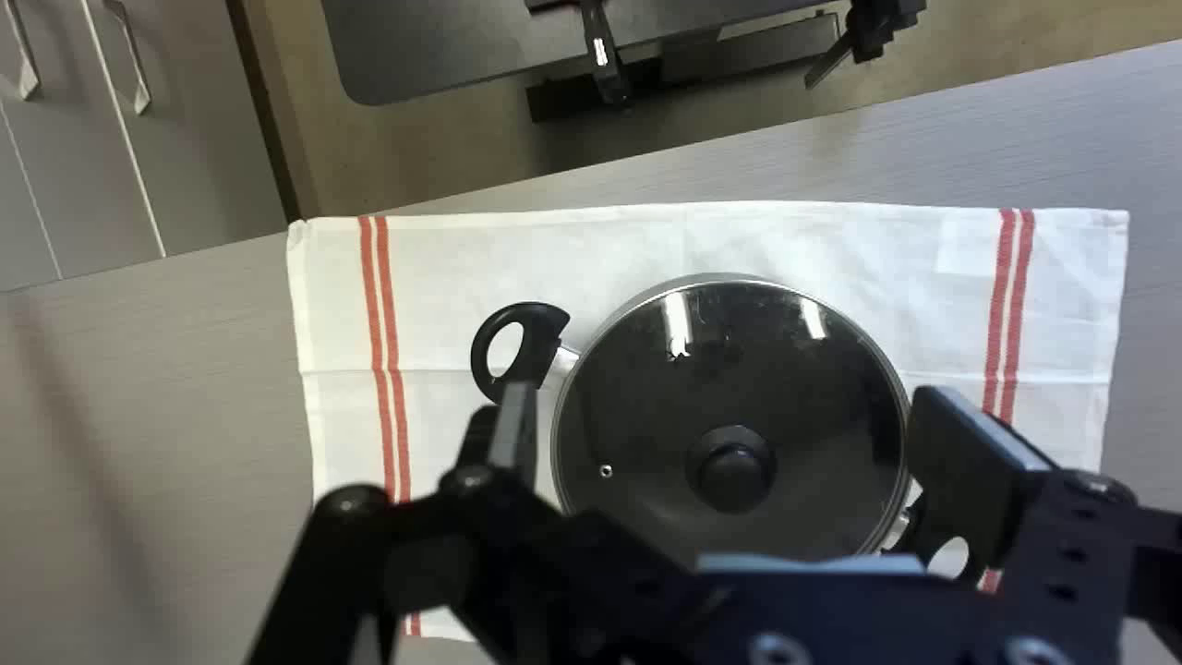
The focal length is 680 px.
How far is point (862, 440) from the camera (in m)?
0.46
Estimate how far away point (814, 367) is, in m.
0.46
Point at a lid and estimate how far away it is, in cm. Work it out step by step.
Location: (739, 379)
Endpoints: (726, 274), (730, 552)
Size in the image = √((730 − 726)² + (552 − 274)²) = 278 px
True size ≈ 20.5 cm
Depth = focal length × true size ÷ size in the image = 680 × 20.5 ÷ 278 = 50.1 cm
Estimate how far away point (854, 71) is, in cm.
130.2
